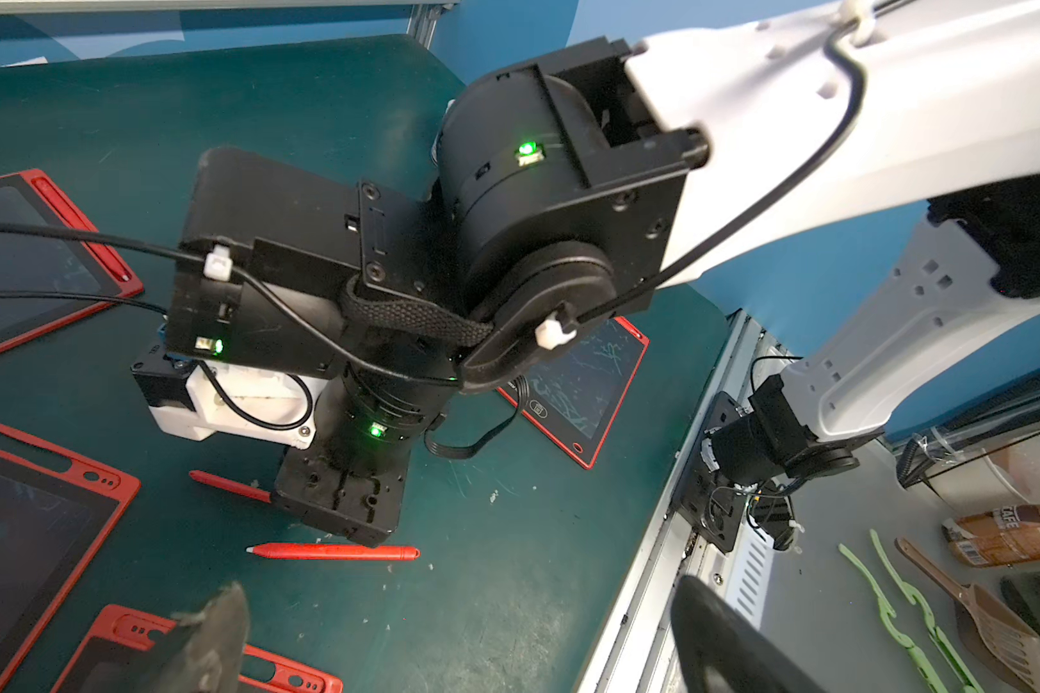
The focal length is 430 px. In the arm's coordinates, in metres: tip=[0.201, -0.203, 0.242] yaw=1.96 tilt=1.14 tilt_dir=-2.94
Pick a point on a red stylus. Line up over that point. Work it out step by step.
Red stylus: at (269, 550)
Where the gripper would land: (328, 649)
Offset right in the image ~ -0.046 m
Offset up in the image ~ 0.049 m
Image right, in the arm's axes = (cos(yaw), sin(yaw)) = (cos(1.96), sin(1.96)) = (-0.379, 0.925)
Image up, in the arm's axes = (-sin(yaw), cos(yaw)) = (-0.925, -0.379)
Move = offset right * image right + offset up * image up = -0.046 * (-0.379, 0.925) + 0.049 * (-0.925, -0.379) = (-0.028, -0.061) m
Goal = tip + move = (0.201, -0.203) + (-0.028, -0.061) = (0.173, -0.264) m
Length of the move = sqrt((-0.028)**2 + (-0.061)**2) = 0.067 m
Lined up to begin with (within 0.02 m)? 0.067 >= 0.02, so no
